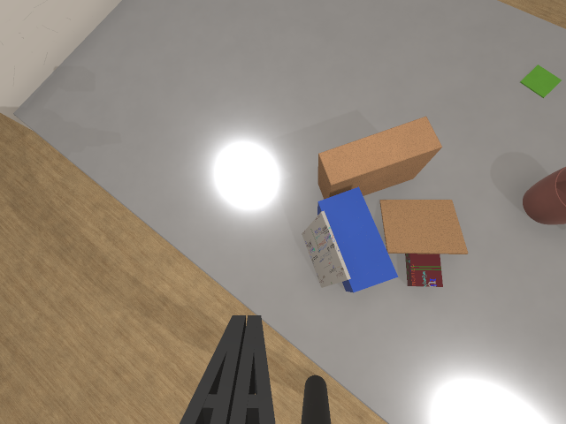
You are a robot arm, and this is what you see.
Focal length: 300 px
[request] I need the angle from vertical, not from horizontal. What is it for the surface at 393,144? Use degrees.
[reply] 90 deg.
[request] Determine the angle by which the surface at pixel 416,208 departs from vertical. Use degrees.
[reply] 71 deg.
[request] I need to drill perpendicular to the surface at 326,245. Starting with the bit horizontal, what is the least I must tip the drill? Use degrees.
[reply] 17 deg.
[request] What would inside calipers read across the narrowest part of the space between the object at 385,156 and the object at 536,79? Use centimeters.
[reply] 24.3 centimeters.
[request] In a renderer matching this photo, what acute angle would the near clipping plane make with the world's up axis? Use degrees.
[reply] 75 deg.
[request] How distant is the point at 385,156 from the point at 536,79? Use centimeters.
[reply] 36.1 centimeters.
